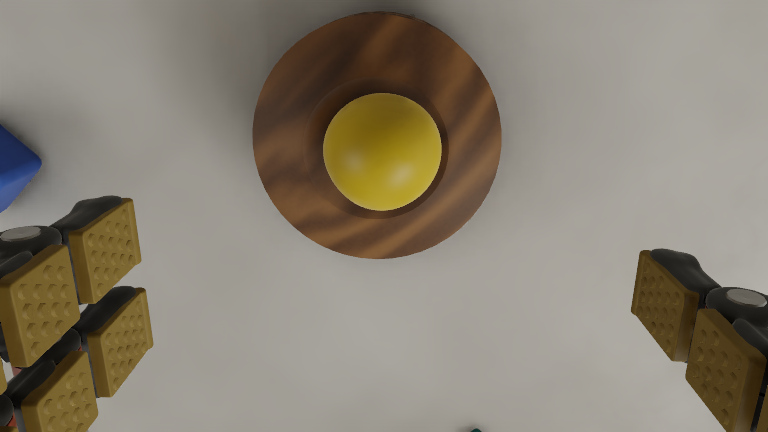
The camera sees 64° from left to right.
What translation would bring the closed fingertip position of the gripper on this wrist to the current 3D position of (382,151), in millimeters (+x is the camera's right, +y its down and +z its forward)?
(-1, -41, 70)

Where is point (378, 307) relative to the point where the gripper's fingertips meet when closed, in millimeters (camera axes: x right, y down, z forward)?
(-4, 40, 210)

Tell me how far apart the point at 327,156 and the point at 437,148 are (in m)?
0.04

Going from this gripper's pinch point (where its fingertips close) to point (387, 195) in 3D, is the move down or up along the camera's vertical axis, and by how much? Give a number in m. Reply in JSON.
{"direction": "up", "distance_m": 0.024}

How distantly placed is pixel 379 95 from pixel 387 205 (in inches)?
1.77

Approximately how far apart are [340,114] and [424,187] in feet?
0.15

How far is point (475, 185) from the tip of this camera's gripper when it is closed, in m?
0.14

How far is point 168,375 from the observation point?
1.309 feet

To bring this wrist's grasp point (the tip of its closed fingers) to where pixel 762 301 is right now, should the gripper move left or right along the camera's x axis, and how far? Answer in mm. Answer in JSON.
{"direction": "right", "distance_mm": 80}

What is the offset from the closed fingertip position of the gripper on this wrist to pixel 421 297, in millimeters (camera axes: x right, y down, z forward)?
(22, 33, 207)

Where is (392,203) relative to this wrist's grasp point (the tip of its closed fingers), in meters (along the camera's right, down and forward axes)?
(0.003, -0.021, 0.085)

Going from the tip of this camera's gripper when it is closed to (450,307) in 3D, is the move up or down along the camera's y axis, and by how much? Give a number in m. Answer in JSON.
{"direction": "down", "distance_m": 0.040}

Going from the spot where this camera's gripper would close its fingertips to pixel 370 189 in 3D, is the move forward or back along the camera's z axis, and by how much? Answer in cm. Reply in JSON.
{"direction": "forward", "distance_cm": 7.7}

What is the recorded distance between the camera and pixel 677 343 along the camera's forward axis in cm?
14.3

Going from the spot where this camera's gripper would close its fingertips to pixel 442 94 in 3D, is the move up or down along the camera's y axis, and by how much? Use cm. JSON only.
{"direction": "up", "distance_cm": 7.1}

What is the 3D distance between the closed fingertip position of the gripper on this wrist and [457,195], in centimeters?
13.8

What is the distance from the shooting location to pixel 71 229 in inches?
5.46

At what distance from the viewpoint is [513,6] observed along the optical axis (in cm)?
31.7

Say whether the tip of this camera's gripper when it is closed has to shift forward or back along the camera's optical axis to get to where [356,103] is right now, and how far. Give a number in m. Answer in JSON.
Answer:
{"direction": "forward", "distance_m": 0.083}

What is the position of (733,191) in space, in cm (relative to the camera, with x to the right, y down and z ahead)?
(19.7, -1.4, 34.7)
